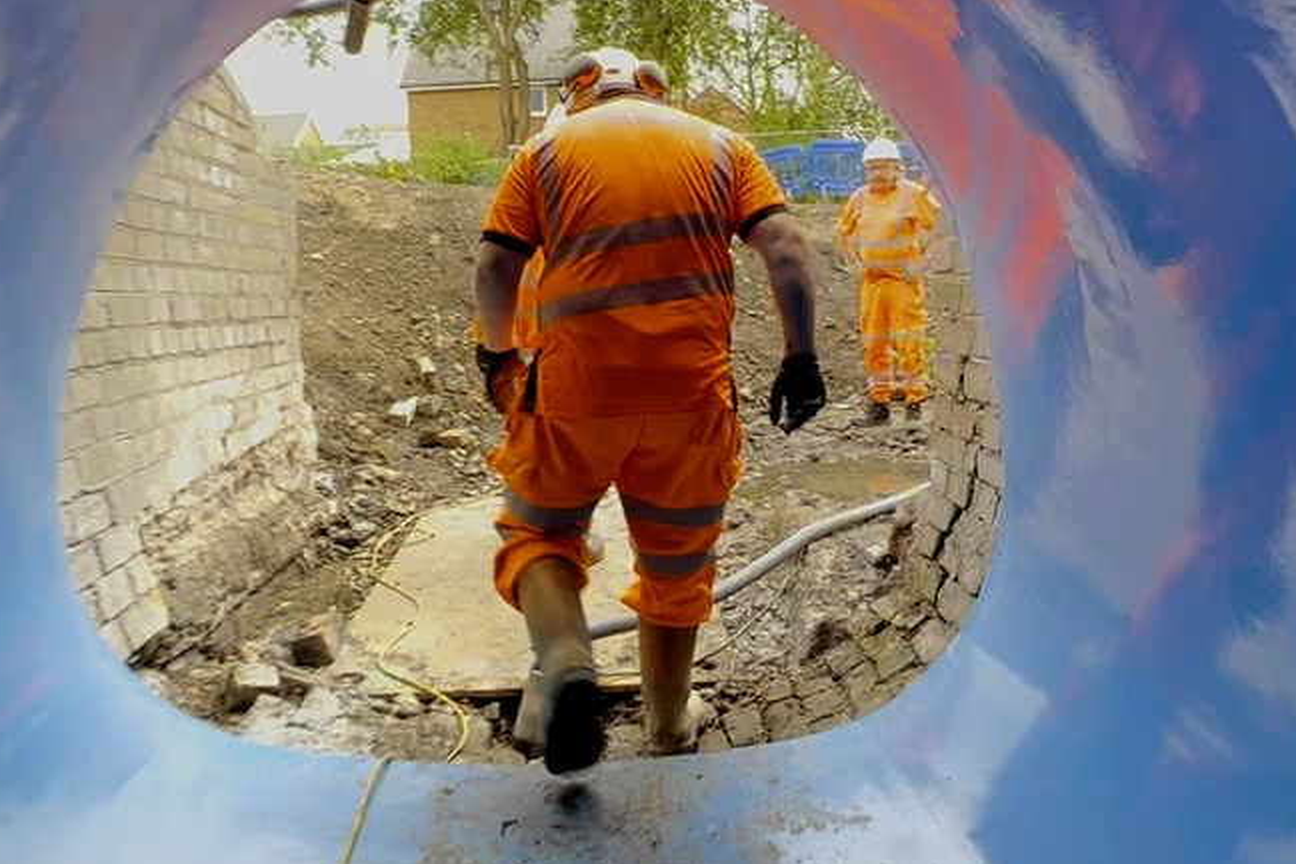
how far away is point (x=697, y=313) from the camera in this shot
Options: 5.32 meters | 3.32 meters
3.32 meters
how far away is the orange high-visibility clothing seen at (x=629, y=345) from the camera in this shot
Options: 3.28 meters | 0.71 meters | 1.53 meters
3.28 meters
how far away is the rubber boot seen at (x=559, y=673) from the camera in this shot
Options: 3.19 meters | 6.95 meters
3.19 meters
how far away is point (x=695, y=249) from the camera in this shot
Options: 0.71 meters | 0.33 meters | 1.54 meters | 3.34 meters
3.34 meters
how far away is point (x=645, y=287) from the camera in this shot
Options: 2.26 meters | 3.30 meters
3.30 meters
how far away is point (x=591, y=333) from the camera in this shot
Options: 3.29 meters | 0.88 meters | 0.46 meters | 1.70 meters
3.29 meters
